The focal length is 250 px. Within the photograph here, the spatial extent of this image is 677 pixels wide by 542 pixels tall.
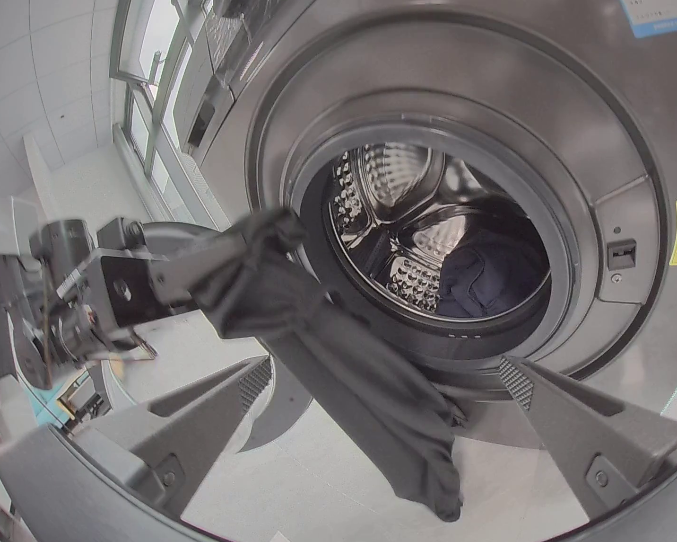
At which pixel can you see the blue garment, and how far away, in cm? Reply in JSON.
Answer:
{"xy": [489, 275], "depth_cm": 33.8}

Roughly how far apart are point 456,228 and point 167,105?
2.695 metres

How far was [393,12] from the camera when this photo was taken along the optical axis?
9.6 centimetres

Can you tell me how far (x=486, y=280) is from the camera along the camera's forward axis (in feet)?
1.114

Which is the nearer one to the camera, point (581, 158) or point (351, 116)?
point (581, 158)

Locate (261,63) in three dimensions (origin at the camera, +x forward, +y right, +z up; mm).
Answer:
(172, -77, 181)

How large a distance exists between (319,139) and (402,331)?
0.296 m

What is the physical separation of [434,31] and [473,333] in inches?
13.63

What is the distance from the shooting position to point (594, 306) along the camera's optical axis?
0.137m

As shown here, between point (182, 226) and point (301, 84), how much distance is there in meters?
0.266

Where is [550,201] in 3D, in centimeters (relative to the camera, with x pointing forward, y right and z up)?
(11.8, 13.6, 4.1)

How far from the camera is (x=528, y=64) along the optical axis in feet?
0.254

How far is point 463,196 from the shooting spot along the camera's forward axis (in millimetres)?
427

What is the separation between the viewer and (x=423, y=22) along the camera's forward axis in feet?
0.305

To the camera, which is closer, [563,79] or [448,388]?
[563,79]

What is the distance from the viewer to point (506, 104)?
10.2 centimetres

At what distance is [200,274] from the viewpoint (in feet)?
0.520

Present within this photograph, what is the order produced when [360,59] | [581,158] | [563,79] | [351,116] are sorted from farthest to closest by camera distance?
[351,116] > [360,59] > [581,158] > [563,79]
